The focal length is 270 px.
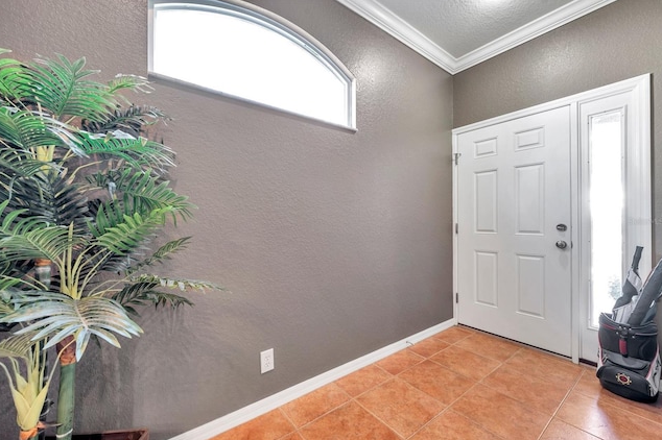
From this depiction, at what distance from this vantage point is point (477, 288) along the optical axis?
269cm

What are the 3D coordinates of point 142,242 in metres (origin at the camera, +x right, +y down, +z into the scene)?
(-0.60, 0.07, 0.85)

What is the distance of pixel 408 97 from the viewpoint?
2446mm

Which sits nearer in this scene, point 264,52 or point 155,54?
point 155,54

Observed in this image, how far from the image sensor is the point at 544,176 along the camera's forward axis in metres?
2.26

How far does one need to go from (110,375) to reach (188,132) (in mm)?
1187

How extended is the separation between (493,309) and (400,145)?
1804 millimetres

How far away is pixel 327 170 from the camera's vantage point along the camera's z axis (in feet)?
6.22

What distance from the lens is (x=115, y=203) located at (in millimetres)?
772

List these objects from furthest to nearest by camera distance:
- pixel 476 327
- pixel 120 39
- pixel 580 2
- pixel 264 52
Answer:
pixel 476 327 > pixel 580 2 > pixel 264 52 > pixel 120 39

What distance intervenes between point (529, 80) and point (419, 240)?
170 centimetres

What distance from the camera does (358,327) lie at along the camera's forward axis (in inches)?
81.6

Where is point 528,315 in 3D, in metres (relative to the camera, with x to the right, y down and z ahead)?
(1.74, 0.84, 2.35)

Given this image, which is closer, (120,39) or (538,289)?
(120,39)

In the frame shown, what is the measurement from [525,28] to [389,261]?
2.32 metres

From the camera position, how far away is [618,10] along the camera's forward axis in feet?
6.36

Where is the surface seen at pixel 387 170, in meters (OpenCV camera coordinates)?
(0.49, -0.42, 2.28)

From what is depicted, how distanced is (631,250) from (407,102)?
1.98m

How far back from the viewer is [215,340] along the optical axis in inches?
57.0

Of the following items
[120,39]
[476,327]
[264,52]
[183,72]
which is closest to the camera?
[120,39]

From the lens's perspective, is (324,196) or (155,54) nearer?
(155,54)

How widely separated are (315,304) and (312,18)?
197 cm

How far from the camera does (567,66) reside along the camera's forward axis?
7.09 feet
